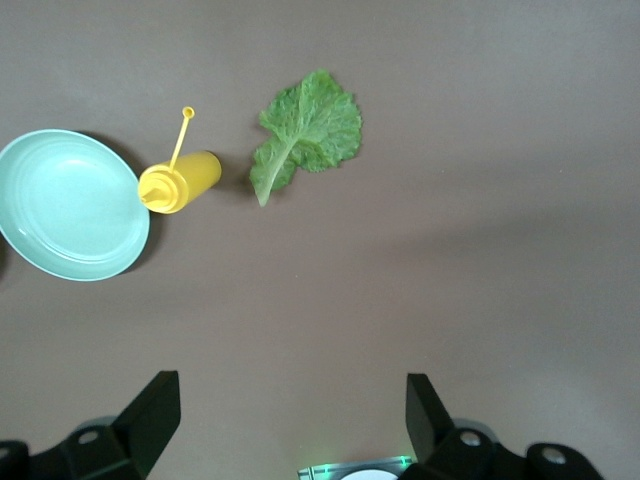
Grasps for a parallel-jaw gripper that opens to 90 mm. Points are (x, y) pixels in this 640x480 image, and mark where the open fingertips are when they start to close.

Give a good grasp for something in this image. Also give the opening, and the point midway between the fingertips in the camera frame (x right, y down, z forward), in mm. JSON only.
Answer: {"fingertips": [[122, 171], [208, 206]], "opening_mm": 87, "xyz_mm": [-152, -51, 374]}

